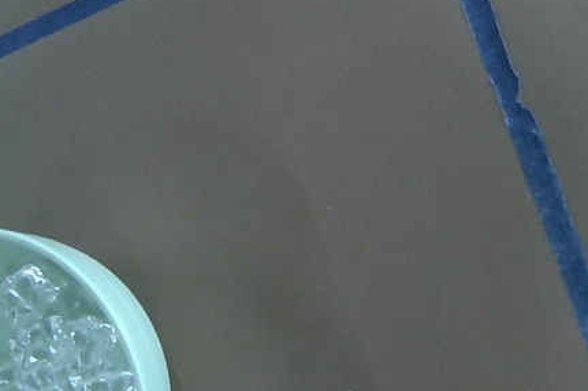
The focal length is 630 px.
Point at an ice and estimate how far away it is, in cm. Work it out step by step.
Location: (23, 297)
Opposite edges: (4, 316), (44, 276)
Size in the image = √((44 − 4)² + (316 − 276)²) = 57 px
True size ≈ 2.5 cm
Depth = focal length × true size / size in the image = 630 × 2.5 / 57 = 27.6 cm
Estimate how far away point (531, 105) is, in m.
0.229
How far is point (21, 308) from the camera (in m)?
0.270
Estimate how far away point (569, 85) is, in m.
0.225
